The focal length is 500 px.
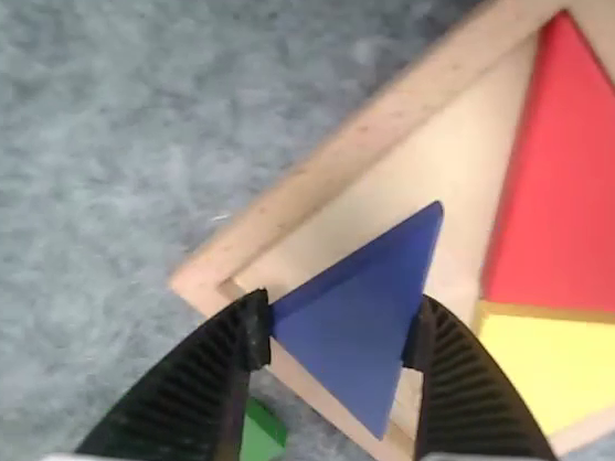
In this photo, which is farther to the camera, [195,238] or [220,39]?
[195,238]

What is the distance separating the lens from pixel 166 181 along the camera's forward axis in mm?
132

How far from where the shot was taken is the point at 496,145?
0.121 meters

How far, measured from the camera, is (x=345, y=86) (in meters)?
0.118

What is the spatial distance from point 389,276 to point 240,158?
0.048 meters

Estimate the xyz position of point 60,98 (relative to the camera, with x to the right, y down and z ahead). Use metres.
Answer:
(-0.059, -0.032, 0.123)

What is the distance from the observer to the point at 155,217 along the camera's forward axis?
0.137 metres

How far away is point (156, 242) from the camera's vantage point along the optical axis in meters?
0.140

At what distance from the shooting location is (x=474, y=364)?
9.9 centimetres

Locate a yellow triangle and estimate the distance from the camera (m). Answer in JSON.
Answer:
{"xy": [564, 365], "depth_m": 0.142}

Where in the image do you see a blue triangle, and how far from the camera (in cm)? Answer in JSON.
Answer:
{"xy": [354, 310], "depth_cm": 12.1}

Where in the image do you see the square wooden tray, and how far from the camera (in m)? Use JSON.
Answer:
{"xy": [354, 149], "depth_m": 0.117}

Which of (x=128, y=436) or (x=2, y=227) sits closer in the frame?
(x=128, y=436)

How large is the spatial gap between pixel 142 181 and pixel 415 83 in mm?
73

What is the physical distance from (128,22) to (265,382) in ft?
0.364

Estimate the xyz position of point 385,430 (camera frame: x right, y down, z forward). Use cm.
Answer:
(2.5, 6.5, 16.0)

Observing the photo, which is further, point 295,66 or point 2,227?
point 2,227

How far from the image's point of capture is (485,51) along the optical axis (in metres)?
0.106

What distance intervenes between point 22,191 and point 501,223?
12.5cm

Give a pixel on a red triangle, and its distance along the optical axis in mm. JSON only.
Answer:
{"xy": [586, 188], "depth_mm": 119}

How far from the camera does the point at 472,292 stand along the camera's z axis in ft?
0.462
